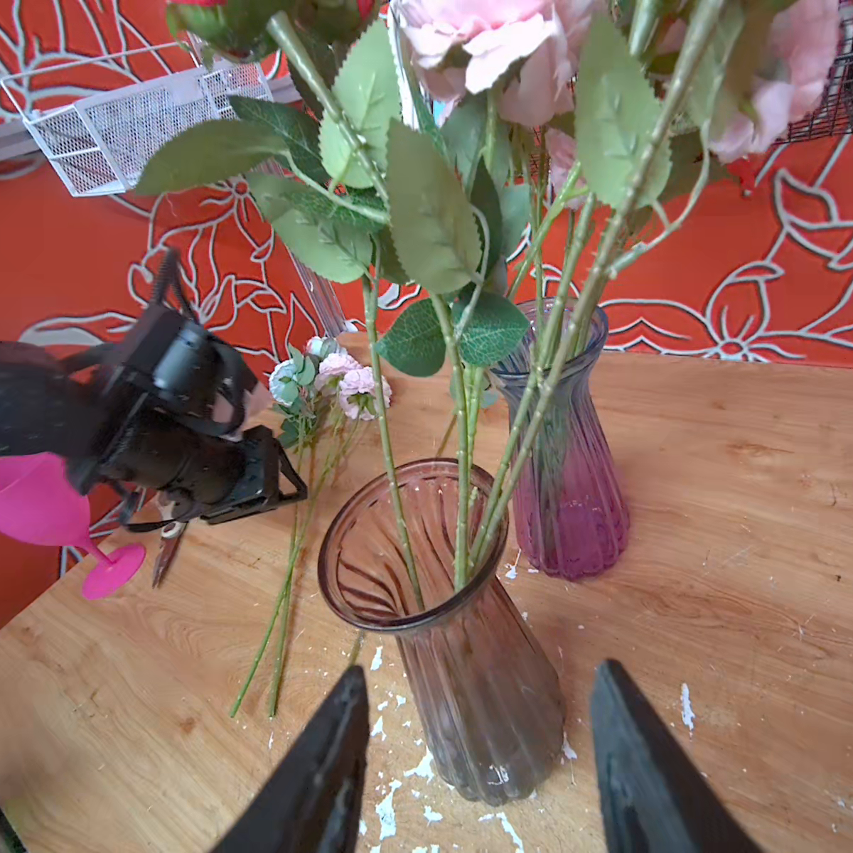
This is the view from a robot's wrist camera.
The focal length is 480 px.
Figure out the distance from the fingertips to the purple vase at 564,480. No need to be exact. 12 inches
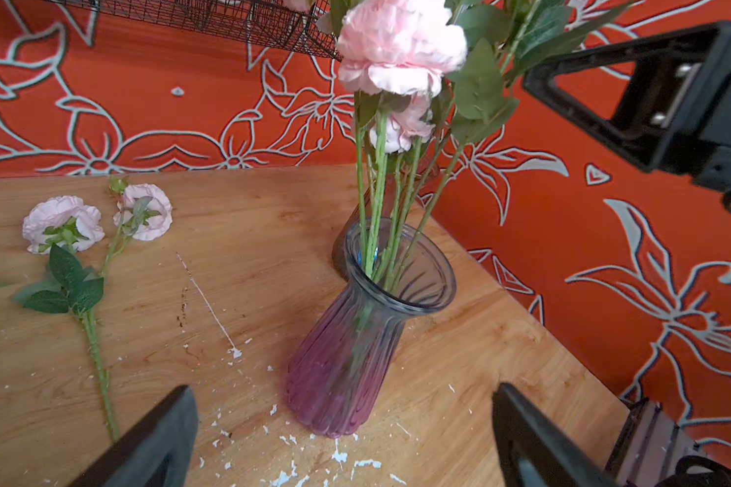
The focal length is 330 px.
Figure out the distance from the fingertips to the single pink stem at 96,346. No need to be exact. 14 inches
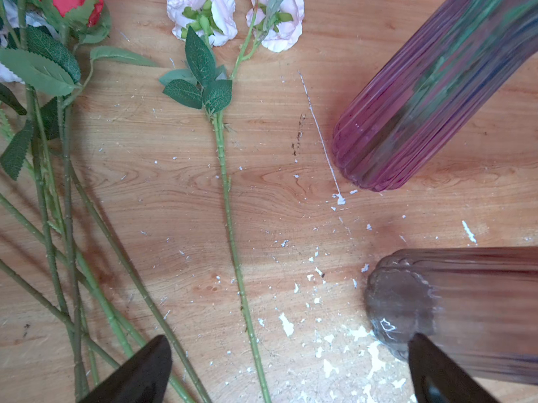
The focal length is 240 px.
Figure out the distance from the fingertips to the single pink-bloomed stem at 232,224. No need to be exact. 7 inches
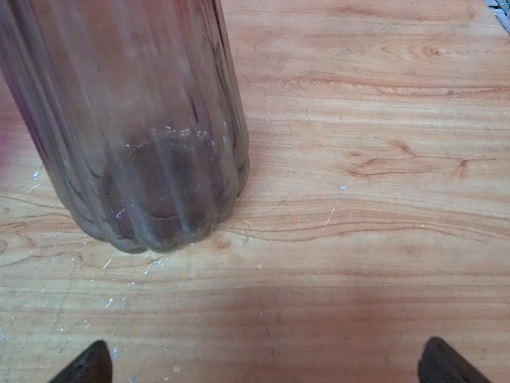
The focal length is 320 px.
Figure out the distance from the fingertips to the brown vase at 115,67. No need to be exact. 4 inches
